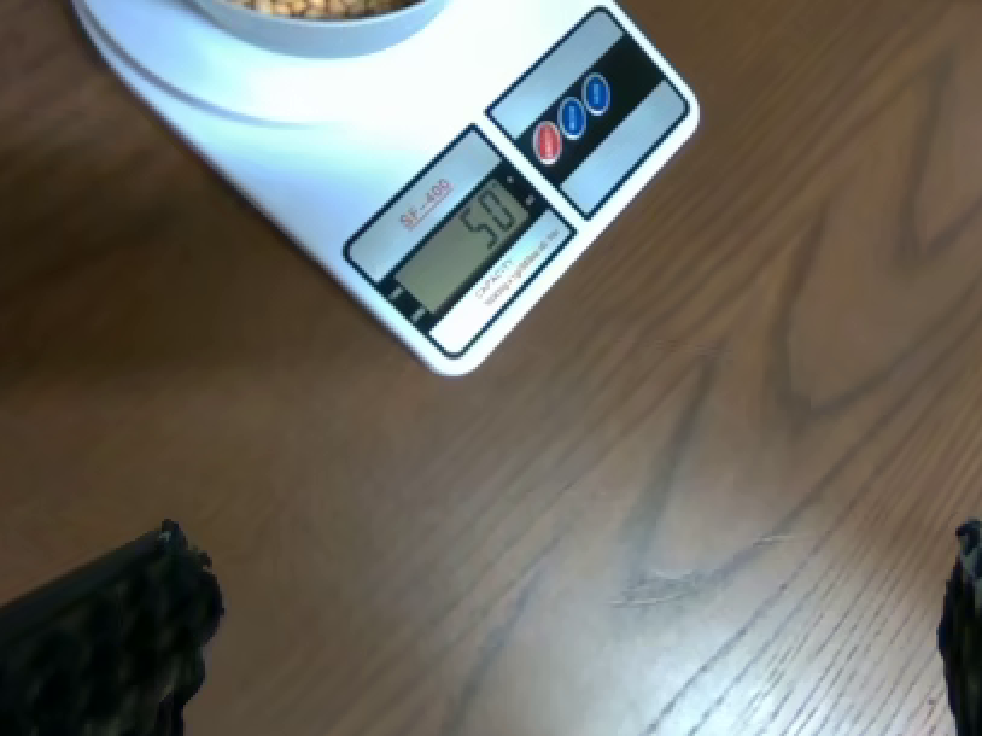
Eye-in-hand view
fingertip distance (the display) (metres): 0.202
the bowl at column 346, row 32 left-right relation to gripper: left
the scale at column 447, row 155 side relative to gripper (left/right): left
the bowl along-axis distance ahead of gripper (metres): 0.160
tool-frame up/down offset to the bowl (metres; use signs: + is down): -0.046
